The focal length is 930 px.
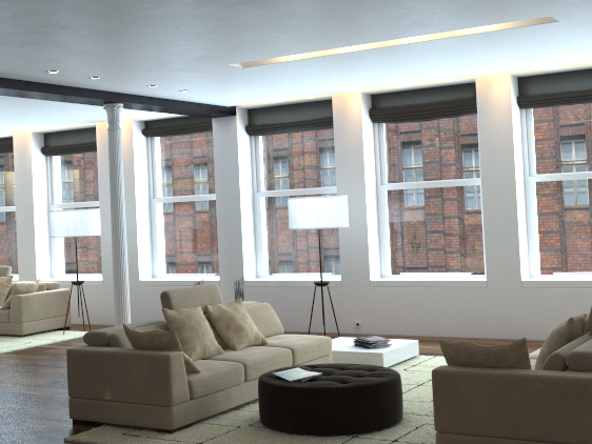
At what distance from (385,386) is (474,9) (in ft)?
9.26

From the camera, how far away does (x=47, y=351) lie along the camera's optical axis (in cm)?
1120

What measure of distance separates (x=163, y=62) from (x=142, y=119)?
4949 millimetres

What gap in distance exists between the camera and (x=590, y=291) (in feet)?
34.1

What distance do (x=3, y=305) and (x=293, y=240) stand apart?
13.5 feet

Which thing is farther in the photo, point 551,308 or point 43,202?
point 43,202

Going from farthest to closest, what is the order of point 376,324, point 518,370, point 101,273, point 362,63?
1. point 101,273
2. point 376,324
3. point 362,63
4. point 518,370

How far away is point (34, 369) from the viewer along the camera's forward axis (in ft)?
32.4

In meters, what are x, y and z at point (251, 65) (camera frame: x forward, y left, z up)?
(9.04, 0.44, 1.52)

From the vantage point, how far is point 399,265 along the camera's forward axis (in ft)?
38.7

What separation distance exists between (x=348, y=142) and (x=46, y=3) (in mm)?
6241

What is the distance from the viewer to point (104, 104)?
34.4ft

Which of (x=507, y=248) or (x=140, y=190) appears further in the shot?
(x=140, y=190)

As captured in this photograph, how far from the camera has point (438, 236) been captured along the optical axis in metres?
11.6

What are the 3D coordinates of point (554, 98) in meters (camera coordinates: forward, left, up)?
(10.70, -2.89, 1.39)

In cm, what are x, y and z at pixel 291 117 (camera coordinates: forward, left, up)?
(1241, 7, 139)

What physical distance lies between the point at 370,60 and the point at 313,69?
0.67m

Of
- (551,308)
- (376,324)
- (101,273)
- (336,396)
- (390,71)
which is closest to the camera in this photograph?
(336,396)

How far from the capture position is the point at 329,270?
1228 centimetres

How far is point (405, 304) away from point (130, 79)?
4.37 meters

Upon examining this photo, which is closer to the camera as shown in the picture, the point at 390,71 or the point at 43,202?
the point at 390,71

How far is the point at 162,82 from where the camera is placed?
32.0 ft

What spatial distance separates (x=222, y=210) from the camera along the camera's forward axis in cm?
1265
